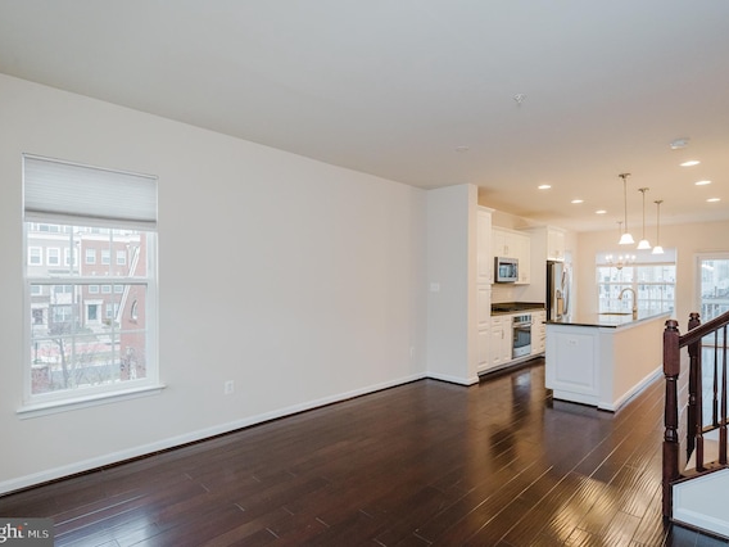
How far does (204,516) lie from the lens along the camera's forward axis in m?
2.41

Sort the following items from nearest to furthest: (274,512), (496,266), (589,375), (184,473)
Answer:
1. (274,512)
2. (184,473)
3. (589,375)
4. (496,266)

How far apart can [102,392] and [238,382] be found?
1076mm

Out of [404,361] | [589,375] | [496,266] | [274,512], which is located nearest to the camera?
[274,512]

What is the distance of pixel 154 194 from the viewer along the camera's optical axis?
334 centimetres

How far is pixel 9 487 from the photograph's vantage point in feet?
8.86

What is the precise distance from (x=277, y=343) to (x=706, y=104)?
4.11 metres

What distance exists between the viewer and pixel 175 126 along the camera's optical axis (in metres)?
3.43

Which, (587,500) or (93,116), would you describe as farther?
(93,116)

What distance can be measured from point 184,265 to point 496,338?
449 cm

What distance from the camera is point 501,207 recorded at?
23.0 feet

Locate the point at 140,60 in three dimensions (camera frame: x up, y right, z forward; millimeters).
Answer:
(1299, -1367, 2501)

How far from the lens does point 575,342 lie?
4.61 meters

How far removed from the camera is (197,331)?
354 centimetres

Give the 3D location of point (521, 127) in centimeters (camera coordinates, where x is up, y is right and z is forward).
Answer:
(124, 134, 338)

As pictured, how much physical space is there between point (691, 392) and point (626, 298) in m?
8.05

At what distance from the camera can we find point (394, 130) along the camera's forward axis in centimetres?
351

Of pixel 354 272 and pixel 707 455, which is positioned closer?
pixel 707 455

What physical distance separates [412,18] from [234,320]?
2.86m

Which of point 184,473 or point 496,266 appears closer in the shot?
point 184,473

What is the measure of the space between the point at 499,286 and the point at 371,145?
4597mm

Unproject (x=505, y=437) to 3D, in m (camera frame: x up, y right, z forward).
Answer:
(-1.46, 1.26, 3.55)

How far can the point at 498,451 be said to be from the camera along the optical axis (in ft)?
10.6
